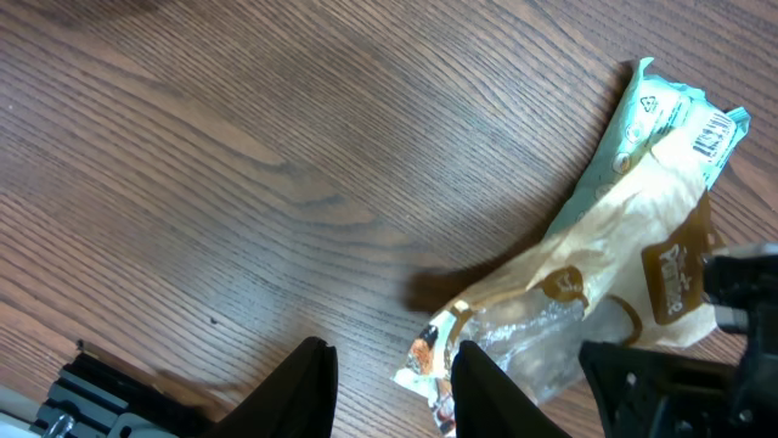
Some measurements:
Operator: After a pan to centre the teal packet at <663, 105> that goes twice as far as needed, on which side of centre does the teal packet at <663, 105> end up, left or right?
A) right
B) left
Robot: B
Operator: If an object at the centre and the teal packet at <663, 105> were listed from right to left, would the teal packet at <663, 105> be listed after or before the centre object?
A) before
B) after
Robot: A
